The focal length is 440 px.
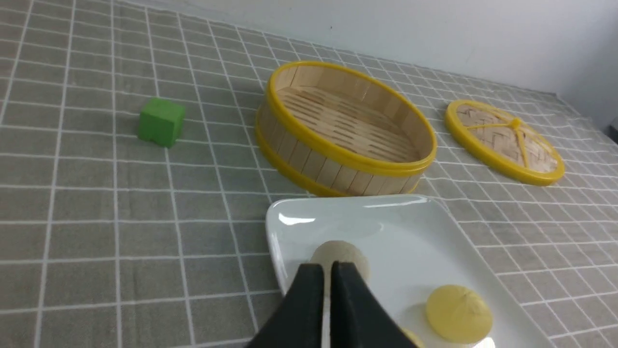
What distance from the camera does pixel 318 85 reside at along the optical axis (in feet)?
2.050

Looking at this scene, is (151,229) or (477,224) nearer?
(151,229)

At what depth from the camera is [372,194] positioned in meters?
0.496

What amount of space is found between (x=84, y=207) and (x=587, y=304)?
0.548 metres

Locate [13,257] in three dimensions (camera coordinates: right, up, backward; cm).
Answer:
(-21.6, -5.6, -31.5)

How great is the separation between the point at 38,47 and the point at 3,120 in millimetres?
153

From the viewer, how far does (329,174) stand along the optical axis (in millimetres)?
471

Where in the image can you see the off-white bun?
[340,256]

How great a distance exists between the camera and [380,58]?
940mm

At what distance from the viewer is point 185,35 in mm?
687

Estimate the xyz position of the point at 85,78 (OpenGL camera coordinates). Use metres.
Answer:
(-0.263, 0.117, -0.508)

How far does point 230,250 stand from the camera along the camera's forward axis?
15.33 inches

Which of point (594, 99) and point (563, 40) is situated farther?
point (594, 99)

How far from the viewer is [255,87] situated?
637 mm

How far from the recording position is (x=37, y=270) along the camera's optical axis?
0.314m

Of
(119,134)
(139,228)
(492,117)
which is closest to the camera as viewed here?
(139,228)

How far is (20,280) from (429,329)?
325 millimetres

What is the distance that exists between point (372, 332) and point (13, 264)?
32.3 cm
